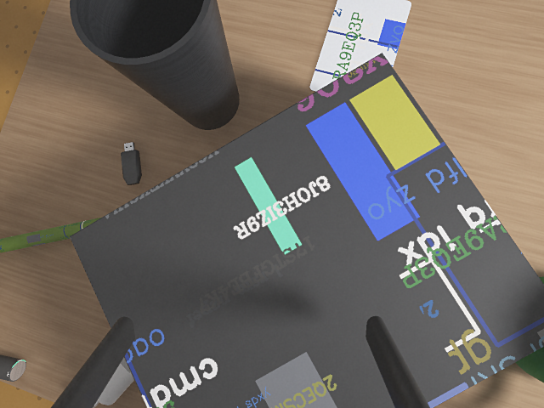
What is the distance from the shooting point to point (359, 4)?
25.0cm

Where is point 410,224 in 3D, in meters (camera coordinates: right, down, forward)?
(0.067, 0.010, 0.161)

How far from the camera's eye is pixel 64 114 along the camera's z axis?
26.5 centimetres

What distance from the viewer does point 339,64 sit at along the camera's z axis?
0.246 metres

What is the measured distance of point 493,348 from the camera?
0.150 metres

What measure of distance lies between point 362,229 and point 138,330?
124mm

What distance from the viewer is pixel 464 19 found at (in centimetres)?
24.2

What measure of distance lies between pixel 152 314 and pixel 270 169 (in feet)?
0.313

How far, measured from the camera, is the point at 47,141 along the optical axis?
264mm

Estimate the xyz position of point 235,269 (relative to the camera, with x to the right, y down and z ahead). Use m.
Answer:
(-0.019, 0.033, 0.167)

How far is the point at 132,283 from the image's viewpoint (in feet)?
0.562

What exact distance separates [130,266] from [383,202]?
13.4cm

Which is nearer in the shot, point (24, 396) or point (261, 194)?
point (261, 194)

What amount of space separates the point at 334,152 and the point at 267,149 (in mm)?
35

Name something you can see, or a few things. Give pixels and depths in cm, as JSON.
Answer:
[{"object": "card", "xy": [359, 36], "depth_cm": 24.7}, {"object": "pen", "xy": [42, 236], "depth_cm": 24.2}, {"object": "box", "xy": [315, 260], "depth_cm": 16.3}, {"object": "plug", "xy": [131, 164], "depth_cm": 24.7}, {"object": "cup", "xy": [172, 71], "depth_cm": 15.4}]

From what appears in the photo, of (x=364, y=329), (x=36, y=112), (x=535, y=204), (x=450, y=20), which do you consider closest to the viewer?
(x=364, y=329)

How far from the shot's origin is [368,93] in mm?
171
